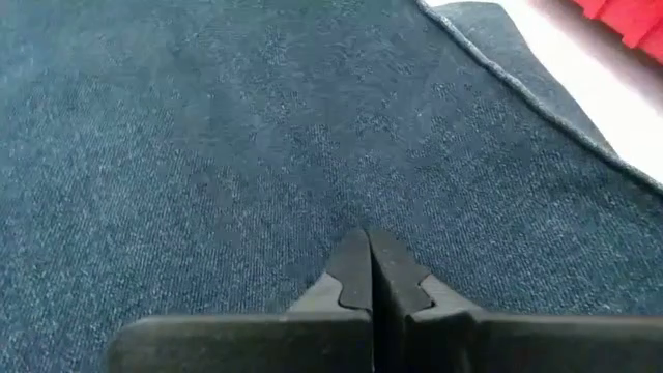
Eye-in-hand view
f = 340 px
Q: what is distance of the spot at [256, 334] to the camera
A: Around 35 mm
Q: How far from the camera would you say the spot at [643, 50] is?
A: Around 203 mm
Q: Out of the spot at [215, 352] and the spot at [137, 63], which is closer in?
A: The spot at [215, 352]
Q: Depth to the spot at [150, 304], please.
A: Around 114 mm
